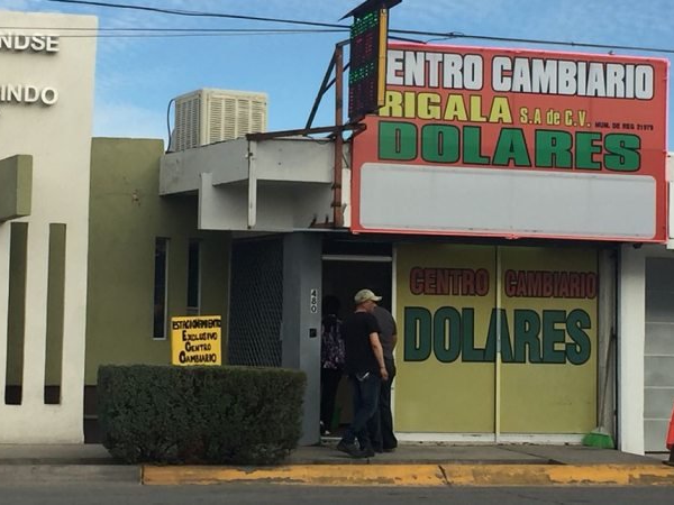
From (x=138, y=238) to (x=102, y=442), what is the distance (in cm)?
384

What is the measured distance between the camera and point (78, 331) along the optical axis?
13.8 metres

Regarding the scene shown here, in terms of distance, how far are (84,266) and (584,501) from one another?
20.7 ft

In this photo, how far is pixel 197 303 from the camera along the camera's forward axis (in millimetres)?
15998

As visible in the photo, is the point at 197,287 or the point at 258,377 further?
the point at 197,287

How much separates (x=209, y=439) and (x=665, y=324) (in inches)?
295

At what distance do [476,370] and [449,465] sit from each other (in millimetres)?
2484

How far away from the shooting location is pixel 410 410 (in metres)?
14.7

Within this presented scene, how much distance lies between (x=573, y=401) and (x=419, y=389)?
208 cm

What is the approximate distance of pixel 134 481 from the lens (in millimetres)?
11638

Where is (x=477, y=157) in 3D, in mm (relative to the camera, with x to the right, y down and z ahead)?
(1711, -1152, 14298)

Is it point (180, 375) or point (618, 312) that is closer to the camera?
point (180, 375)

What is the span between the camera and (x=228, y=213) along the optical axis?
1436cm

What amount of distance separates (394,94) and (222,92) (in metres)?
2.68

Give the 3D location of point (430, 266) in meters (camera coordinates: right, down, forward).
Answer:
(1.19, 0.18, 14.99)

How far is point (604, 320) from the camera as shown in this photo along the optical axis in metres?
15.5

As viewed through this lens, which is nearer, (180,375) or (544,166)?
(180,375)

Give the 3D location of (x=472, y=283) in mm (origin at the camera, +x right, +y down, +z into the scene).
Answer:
(1734, 396, 15095)

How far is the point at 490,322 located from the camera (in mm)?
15113

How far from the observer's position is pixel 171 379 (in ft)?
39.4

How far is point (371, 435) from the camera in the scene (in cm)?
1353
